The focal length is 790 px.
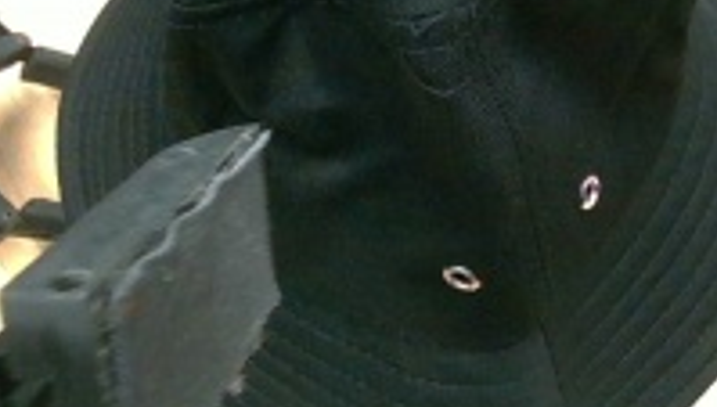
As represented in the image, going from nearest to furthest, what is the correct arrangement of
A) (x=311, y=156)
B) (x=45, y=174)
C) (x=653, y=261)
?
1. (x=311, y=156)
2. (x=653, y=261)
3. (x=45, y=174)

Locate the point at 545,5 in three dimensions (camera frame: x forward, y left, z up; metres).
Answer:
(0.149, -0.037, 0.039)

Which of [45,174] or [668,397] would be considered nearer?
[668,397]

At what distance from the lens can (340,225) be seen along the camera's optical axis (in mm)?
188

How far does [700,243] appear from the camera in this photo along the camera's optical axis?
0.222 metres

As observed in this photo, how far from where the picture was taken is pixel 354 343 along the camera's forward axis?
0.211 meters

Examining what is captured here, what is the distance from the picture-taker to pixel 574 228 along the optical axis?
0.604ft

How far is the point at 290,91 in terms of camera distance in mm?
171

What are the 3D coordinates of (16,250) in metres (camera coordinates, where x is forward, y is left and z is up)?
(0.448, 0.172, -0.022)

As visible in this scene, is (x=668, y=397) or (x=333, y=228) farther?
(x=668, y=397)

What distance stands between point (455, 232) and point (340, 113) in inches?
1.39

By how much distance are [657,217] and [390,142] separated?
93mm

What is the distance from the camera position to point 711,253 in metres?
0.223

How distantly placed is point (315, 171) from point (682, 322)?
117mm

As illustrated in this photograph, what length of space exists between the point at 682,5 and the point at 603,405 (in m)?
0.109

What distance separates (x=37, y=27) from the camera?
1.744 ft

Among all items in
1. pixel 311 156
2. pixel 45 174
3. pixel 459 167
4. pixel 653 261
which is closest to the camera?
pixel 459 167

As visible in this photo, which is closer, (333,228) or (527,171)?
(527,171)

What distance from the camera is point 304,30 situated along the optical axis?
16.3 centimetres

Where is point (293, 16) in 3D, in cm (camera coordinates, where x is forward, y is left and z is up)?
(16.2, 1.3, 3.8)

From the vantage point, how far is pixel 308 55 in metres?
0.166

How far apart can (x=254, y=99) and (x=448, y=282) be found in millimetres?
59

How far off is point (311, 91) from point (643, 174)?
0.324ft
